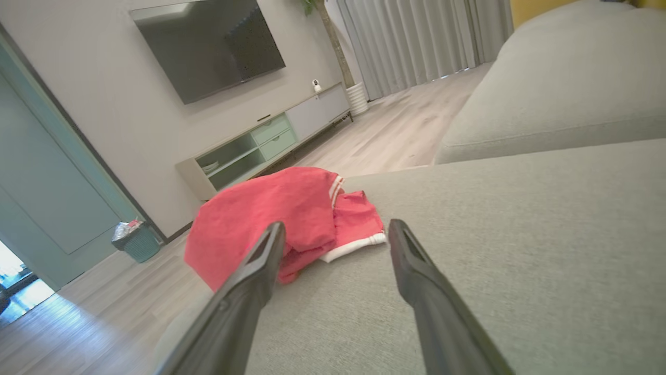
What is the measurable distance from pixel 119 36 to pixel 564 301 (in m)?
2.73

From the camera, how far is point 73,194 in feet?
6.45

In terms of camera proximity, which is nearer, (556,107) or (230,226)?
(230,226)

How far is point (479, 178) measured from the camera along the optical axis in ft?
1.08

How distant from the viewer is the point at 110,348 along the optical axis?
43.63 inches

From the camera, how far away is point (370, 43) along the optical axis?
358.6 cm

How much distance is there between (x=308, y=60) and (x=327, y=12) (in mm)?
672

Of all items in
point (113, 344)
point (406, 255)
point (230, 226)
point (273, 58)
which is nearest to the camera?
point (406, 255)

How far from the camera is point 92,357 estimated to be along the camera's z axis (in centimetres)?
110.4

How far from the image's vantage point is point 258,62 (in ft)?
8.38

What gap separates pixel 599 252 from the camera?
0.17 meters

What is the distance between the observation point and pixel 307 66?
3.12m

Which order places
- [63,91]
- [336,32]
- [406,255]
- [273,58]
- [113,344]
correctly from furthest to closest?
1. [336,32]
2. [273,58]
3. [63,91]
4. [113,344]
5. [406,255]

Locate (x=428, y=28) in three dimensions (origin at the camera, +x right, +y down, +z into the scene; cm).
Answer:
(118.0, -221.9, 310.6)

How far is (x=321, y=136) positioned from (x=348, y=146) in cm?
102.3

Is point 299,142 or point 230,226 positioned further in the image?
point 299,142

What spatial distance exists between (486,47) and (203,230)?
3.74 meters

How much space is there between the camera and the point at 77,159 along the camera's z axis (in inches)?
77.27

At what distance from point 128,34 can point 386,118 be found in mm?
2242

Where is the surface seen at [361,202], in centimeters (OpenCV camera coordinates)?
(4.3, -1.0, 38.9)

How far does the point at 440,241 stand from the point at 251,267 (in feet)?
0.71

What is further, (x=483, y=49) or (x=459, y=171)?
(x=483, y=49)

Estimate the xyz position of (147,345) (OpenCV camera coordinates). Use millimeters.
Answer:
(-759, 559, 1020)
